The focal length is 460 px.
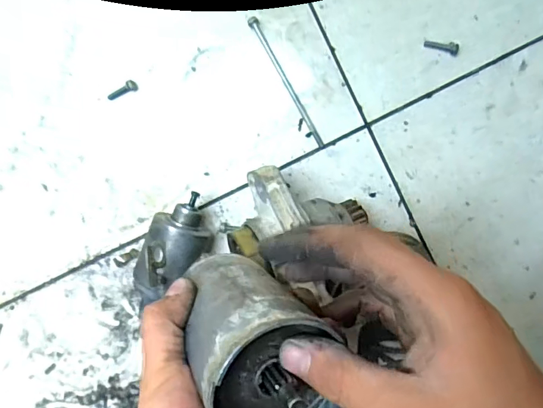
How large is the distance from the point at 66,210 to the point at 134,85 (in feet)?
0.447

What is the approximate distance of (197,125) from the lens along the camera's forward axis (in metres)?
0.419

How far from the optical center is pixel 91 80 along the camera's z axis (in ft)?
1.391

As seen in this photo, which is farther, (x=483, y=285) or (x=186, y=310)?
(x=483, y=285)

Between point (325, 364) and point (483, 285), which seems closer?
point (325, 364)

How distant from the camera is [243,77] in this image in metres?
0.410

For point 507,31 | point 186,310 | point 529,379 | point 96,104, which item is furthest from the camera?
point 96,104

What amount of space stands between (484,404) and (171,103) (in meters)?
0.347

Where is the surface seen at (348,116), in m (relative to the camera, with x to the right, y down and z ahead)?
(0.067, -0.076, 0.403)

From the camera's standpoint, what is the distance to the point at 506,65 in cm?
38.4

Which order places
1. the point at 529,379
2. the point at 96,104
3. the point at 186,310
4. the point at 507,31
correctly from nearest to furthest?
the point at 529,379, the point at 186,310, the point at 507,31, the point at 96,104

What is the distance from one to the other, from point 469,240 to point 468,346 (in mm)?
259

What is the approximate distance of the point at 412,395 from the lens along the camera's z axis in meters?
0.172

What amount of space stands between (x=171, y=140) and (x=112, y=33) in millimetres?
110

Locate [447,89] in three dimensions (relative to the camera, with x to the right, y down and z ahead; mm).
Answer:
(149, -97, 391)

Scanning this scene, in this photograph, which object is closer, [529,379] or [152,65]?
[529,379]

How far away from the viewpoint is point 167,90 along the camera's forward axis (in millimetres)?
420

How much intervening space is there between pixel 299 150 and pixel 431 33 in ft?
0.482

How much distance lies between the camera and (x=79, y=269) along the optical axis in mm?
444

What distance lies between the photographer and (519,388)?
0.538 ft

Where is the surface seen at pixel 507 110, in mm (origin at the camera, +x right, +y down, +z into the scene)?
(198, -78, 388)

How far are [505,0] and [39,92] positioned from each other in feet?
1.367

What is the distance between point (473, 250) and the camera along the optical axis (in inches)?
15.93
